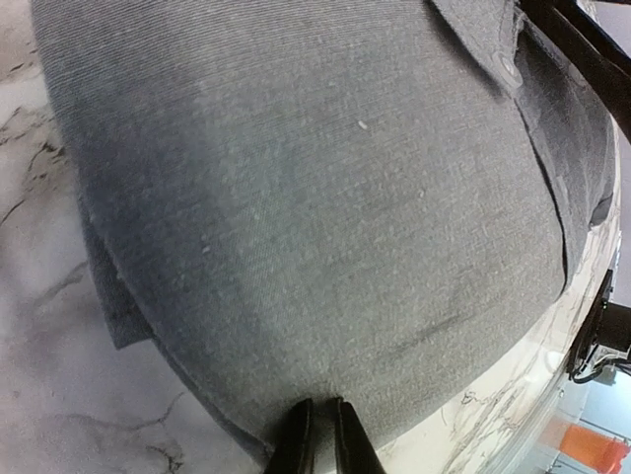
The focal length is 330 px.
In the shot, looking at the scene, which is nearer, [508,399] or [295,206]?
[295,206]

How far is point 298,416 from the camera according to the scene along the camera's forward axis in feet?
0.27

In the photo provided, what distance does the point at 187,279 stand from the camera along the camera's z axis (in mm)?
74

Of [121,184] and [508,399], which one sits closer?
[121,184]

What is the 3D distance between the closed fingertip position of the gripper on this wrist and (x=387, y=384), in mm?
27

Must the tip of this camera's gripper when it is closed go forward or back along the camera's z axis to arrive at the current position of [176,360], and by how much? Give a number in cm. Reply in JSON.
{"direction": "back", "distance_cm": 1.9}

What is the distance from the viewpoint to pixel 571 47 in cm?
8.0

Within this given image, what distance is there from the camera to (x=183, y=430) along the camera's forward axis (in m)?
0.08

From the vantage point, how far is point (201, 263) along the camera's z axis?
7.5 centimetres

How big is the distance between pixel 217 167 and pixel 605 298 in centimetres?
52.6

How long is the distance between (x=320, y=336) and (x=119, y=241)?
6.0 centimetres

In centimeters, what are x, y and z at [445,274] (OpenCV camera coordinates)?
(4.3, 1.1, 11.1)

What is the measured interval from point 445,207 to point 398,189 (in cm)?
2.1

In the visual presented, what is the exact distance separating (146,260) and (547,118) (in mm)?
164

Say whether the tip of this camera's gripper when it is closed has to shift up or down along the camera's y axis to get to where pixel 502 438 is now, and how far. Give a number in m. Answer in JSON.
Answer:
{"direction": "down", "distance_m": 0.109}

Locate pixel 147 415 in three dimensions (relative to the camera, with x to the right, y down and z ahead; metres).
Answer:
(-0.046, 0.045, 0.071)

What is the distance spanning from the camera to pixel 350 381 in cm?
10.1

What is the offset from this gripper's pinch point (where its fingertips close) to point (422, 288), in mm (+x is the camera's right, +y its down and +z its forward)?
(33, -38, 15)

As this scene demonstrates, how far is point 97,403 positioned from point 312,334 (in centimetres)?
6.2

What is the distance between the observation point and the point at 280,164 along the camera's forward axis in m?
0.08

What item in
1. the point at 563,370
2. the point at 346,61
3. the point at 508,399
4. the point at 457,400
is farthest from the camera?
the point at 563,370

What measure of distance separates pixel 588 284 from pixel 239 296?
1.247 ft

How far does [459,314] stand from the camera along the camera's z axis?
117 millimetres

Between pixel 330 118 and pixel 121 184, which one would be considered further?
pixel 330 118

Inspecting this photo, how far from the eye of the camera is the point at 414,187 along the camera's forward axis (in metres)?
0.10

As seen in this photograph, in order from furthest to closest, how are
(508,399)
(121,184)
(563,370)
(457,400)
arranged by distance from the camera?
1. (563,370)
2. (508,399)
3. (457,400)
4. (121,184)

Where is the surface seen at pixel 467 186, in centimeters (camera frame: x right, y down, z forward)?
(5.3, -2.1, 11.1)
